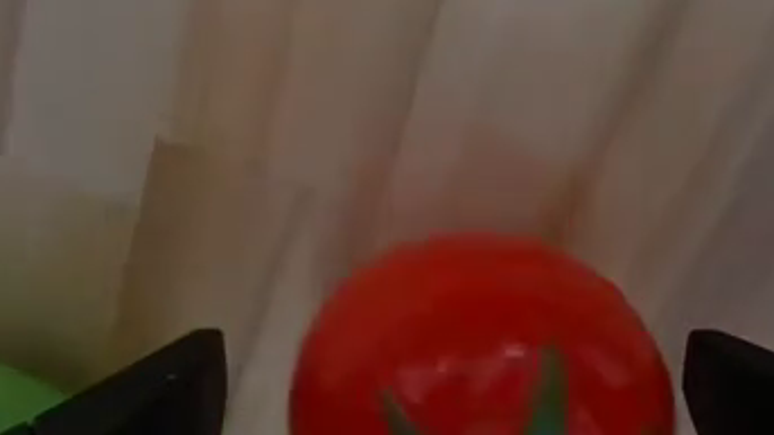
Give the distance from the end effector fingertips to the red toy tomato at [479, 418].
2.3 cm.
